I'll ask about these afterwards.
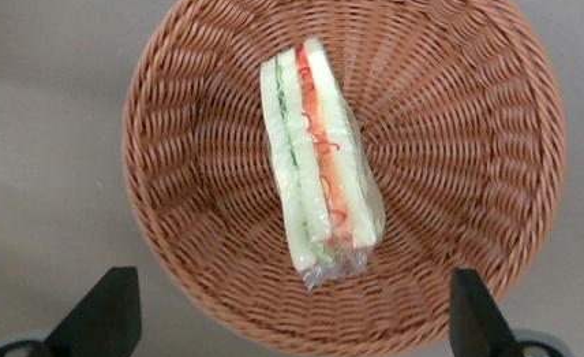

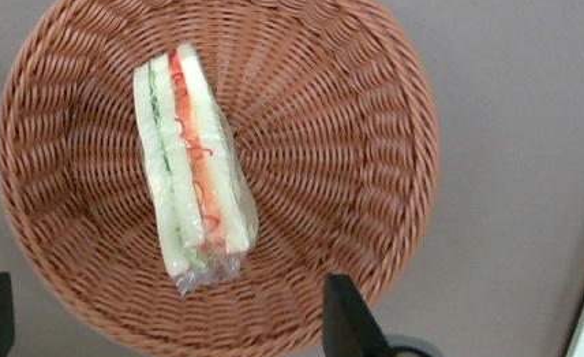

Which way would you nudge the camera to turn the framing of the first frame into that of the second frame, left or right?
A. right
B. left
A. right
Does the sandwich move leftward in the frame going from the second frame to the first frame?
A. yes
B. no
B. no
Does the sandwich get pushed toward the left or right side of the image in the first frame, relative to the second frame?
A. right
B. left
A. right
